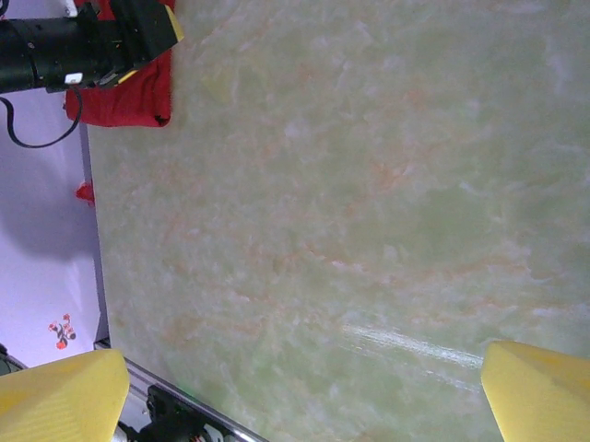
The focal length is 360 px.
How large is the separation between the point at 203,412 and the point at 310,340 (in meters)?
0.267

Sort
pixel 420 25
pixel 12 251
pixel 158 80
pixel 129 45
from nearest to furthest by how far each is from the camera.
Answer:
pixel 420 25 < pixel 129 45 < pixel 158 80 < pixel 12 251

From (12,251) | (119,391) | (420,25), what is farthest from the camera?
(12,251)

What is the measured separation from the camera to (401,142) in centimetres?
31.3

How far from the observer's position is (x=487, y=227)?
0.922ft

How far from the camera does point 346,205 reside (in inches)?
13.92

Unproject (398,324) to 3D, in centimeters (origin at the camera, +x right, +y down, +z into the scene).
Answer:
(9.5, 9.7, 33.7)

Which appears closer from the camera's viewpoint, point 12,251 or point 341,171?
point 341,171

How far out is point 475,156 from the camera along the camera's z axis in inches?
11.00

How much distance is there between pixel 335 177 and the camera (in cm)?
35.7

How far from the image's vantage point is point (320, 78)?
35.2 centimetres

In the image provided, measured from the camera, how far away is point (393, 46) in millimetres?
306

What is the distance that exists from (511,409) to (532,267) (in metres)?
0.224

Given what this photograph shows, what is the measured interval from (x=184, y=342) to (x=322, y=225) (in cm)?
32.8

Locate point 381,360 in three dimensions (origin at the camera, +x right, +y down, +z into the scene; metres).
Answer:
(0.082, 0.137, 0.353)

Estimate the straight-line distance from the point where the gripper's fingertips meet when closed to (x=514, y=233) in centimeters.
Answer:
24.3

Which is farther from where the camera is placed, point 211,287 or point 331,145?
point 211,287

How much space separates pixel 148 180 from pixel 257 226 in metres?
0.235

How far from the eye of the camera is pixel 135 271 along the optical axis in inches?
24.45

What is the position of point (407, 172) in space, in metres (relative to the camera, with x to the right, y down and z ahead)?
(0.096, -0.043, 0.314)

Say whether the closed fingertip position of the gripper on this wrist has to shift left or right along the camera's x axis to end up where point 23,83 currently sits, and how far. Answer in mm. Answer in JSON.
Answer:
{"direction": "left", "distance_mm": 242}

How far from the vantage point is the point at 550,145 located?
250 mm

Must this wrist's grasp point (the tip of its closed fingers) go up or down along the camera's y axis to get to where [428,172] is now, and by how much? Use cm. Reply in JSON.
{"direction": "up", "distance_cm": 7.8}

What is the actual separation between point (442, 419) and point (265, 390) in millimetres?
225

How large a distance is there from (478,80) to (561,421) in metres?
0.266

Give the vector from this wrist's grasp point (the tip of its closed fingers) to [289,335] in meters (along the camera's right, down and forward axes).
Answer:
(-0.011, 0.098, 0.329)
